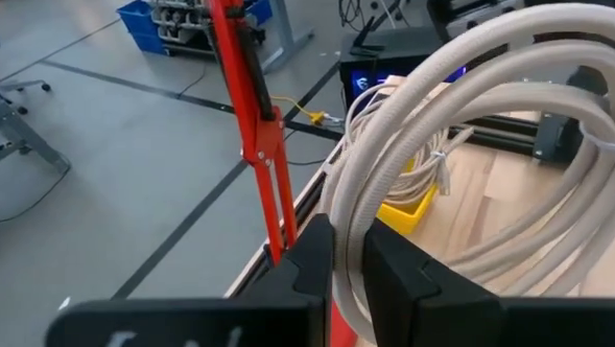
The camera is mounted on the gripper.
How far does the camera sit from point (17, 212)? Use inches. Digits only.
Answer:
83.0
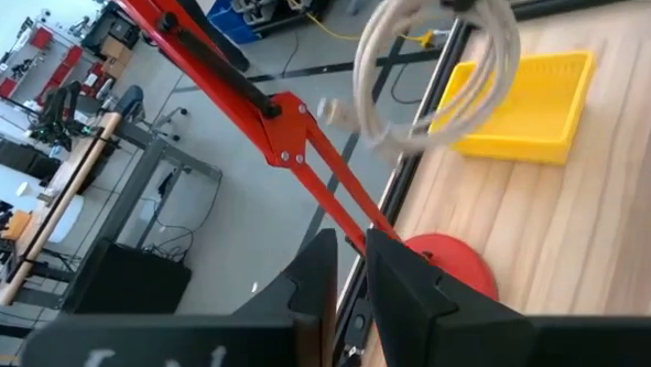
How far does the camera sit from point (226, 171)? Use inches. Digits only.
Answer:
107.7
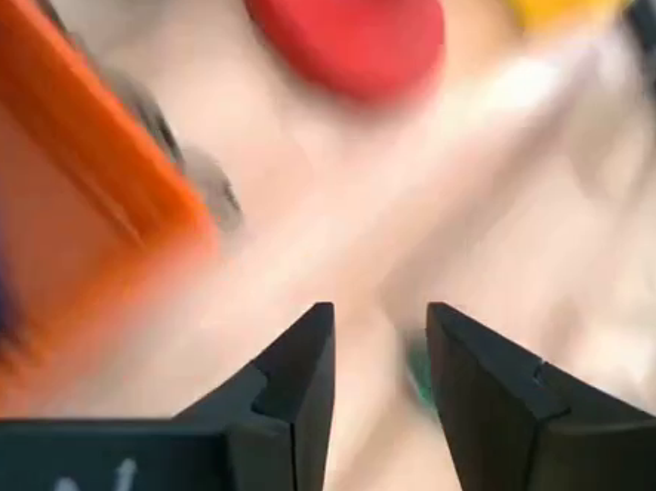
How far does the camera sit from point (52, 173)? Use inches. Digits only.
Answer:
7.8
